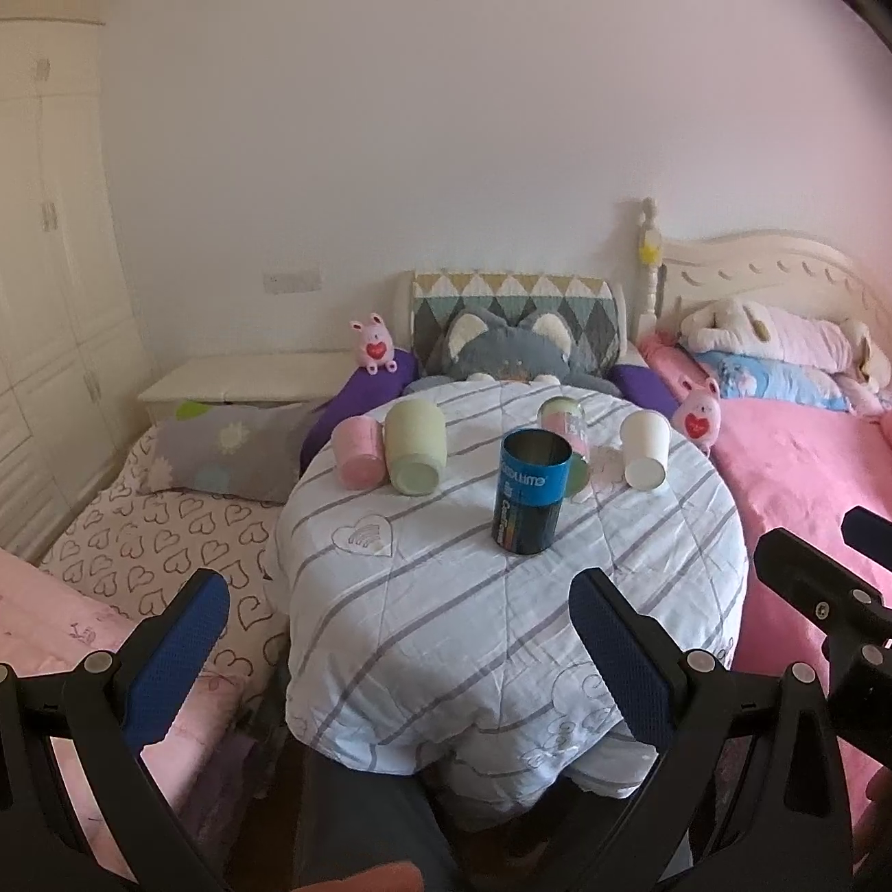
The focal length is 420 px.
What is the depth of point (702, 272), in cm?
109.3
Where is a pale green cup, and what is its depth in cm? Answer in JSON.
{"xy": [414, 429], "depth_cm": 49.1}
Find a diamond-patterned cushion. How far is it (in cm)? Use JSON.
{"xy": [582, 302], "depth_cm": 117.9}
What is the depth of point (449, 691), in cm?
30.3
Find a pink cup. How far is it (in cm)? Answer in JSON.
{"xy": [357, 438], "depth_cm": 49.8}
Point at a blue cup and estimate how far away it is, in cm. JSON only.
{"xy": [533, 534], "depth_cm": 37.8}
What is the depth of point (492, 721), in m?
0.296
